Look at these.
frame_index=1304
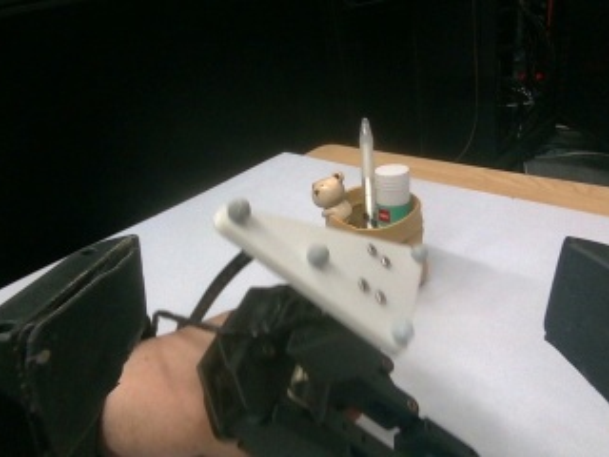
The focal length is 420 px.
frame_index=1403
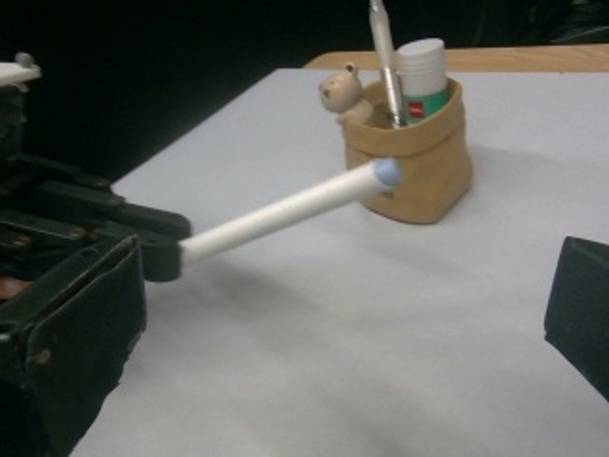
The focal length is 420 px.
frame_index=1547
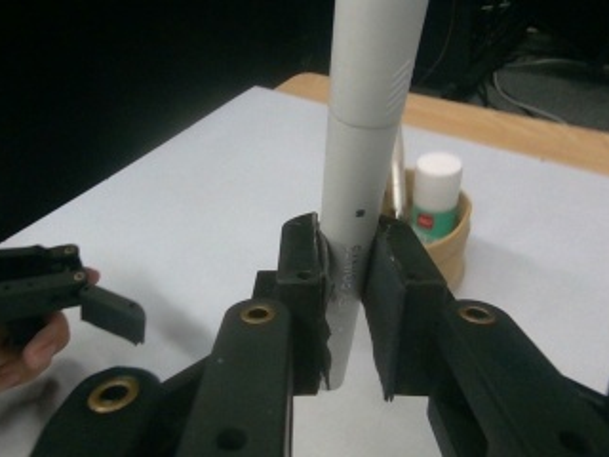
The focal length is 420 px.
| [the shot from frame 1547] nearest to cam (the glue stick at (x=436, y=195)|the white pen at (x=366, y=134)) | The white pen. |
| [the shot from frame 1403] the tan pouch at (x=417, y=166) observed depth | 249 millimetres. |
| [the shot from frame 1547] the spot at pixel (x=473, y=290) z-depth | 292 millimetres. |
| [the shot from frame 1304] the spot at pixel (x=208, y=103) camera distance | 1179 millimetres. |
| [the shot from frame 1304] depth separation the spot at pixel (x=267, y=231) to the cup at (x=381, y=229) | 172 millimetres. |
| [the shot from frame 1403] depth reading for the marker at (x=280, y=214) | 177 millimetres. |
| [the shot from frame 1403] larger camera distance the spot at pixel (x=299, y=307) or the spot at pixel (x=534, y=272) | The spot at pixel (x=299, y=307). |
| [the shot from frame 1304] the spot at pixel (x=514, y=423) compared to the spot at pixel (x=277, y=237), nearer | The spot at pixel (x=277, y=237). |
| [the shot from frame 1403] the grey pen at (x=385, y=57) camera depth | 278 millimetres. |
